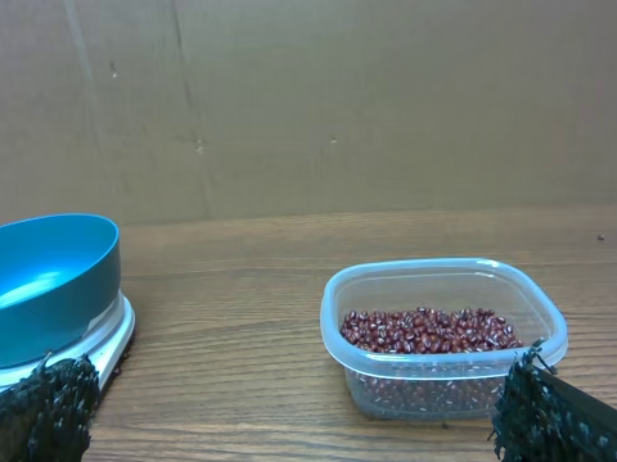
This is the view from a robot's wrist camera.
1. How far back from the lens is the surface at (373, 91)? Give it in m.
0.553 meters
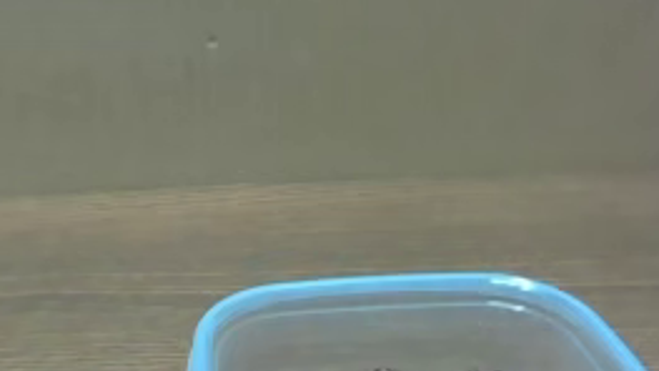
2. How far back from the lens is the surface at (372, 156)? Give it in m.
0.641 meters
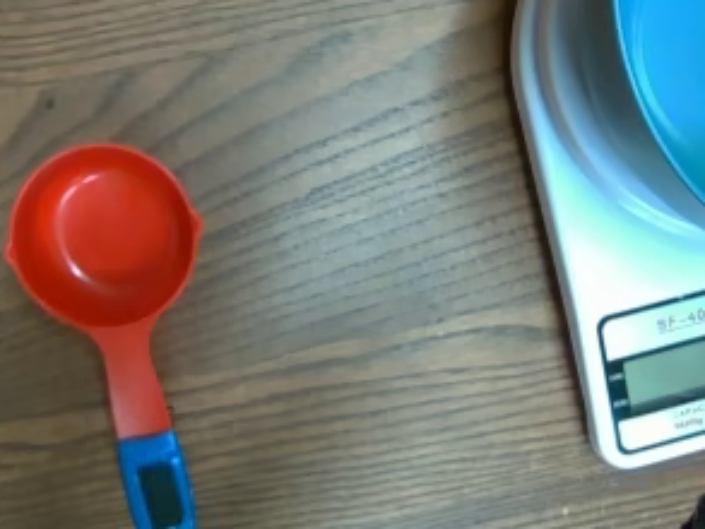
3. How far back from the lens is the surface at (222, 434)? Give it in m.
0.299 meters
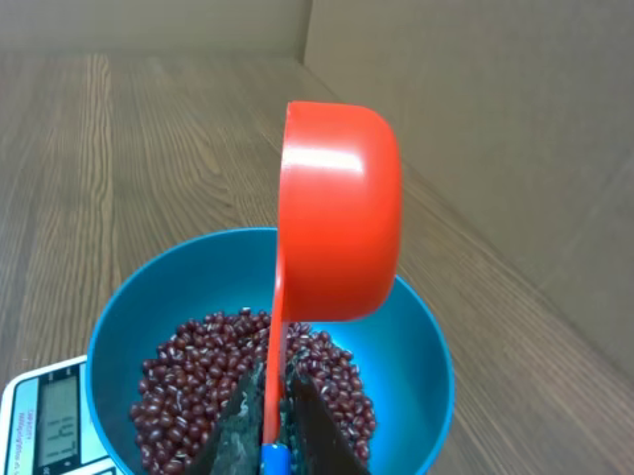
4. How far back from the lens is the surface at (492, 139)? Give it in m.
0.452 meters
